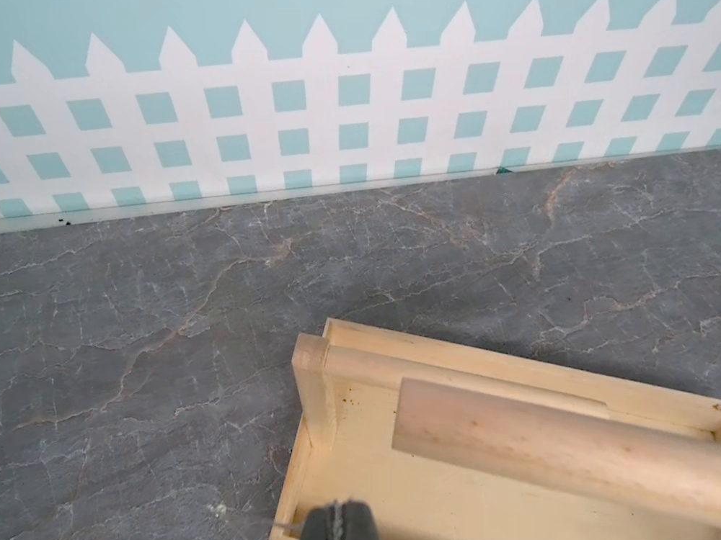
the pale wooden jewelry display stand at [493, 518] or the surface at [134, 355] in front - the pale wooden jewelry display stand at [493, 518]
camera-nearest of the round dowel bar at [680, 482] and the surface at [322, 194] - the round dowel bar at [680, 482]
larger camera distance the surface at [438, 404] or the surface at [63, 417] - the surface at [63, 417]
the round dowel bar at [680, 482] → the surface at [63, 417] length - 39 centimeters
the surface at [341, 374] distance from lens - 23 centimeters
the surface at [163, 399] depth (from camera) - 37 centimeters
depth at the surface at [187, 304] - 42 centimeters
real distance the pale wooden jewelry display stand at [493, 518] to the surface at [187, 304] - 29 centimeters
